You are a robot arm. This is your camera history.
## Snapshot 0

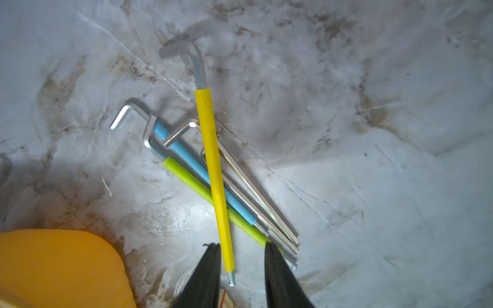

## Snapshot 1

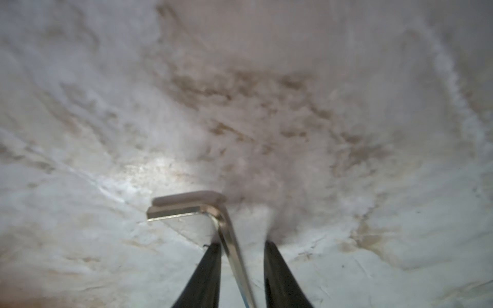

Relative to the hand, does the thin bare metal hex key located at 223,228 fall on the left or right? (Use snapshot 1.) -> Left
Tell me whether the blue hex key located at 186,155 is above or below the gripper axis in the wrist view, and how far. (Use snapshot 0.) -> Up: 0.029 metres
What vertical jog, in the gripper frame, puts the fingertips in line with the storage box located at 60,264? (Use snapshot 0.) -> Down: 0.035 metres
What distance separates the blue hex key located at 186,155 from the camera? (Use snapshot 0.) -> 0.130 metres
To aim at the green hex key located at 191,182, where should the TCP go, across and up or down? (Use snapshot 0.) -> Left: 0.041 metres, up: 0.009 metres
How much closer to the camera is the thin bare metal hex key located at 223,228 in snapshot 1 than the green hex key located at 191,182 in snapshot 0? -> 0.050 metres
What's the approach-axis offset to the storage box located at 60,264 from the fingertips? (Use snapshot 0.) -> 0.014 metres
